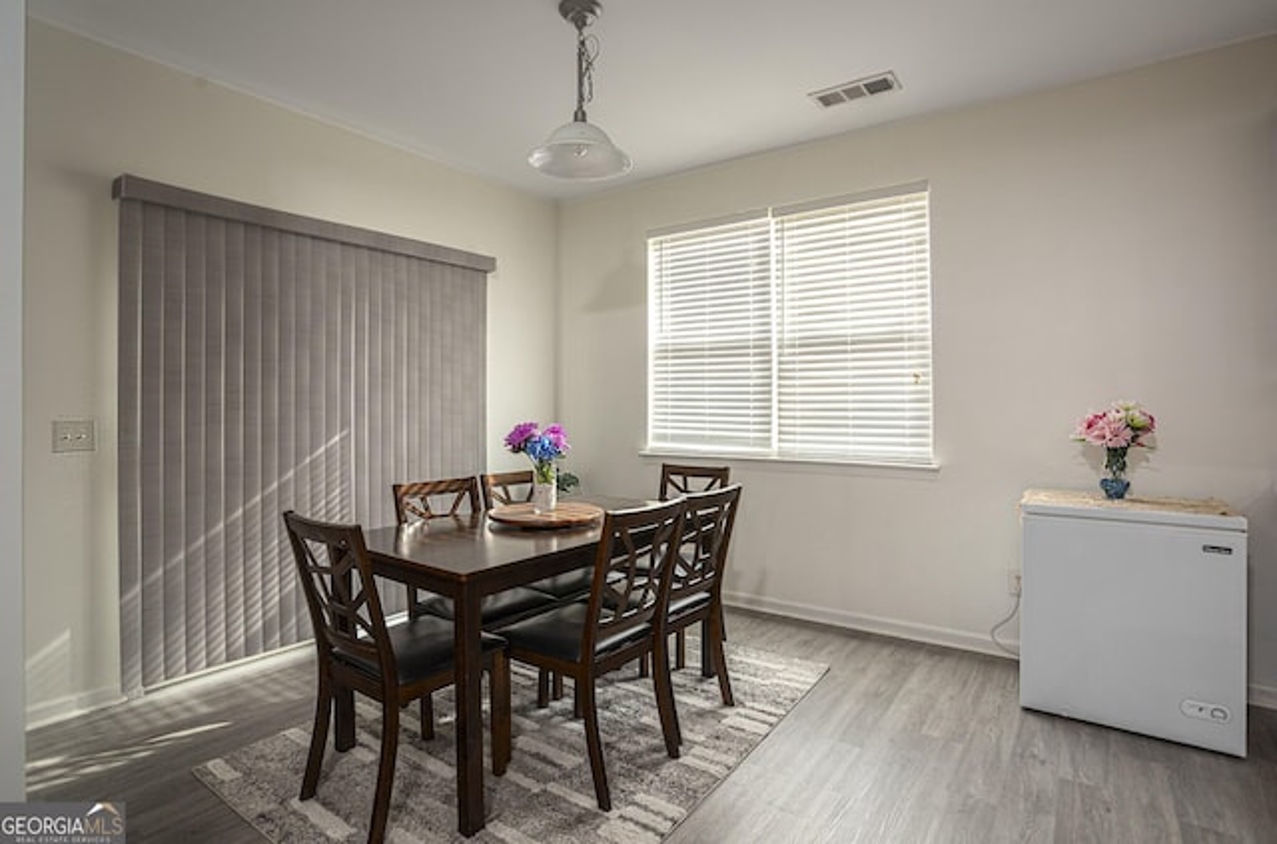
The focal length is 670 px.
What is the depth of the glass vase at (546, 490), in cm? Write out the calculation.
Endpoints: (546, 461), (544, 513)
Physical size: about 21.5 cm
Apparent size = sqrt((546 - 544)^2 + (513 - 461)^2) = 52 px
Depth = focal length * physical size / apparent size = 670 * 21.5 / 52 = 277.0 cm
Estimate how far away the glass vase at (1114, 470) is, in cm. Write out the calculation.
Endpoints: (1114, 447), (1114, 500)
Physical size: about 21.8 cm
Apparent size = 500 - 447 = 53 px
Depth = focal length * physical size / apparent size = 670 * 21.8 / 53 = 275.6 cm
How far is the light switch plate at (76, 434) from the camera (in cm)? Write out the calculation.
Endpoints: (51, 436), (95, 436)
Physical size: about 17.5 cm
Apparent size = 95 - 51 = 44 px
Depth = focal length * physical size / apparent size = 670 * 17.5 / 44 = 266.5 cm
